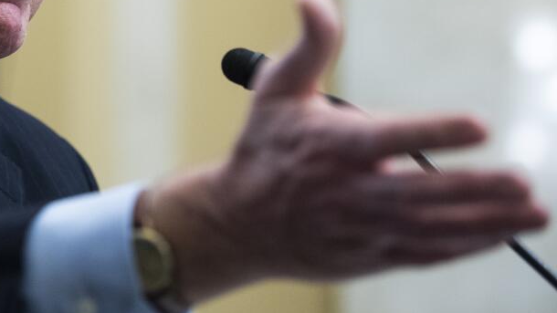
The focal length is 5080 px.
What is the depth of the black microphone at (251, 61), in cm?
307.7
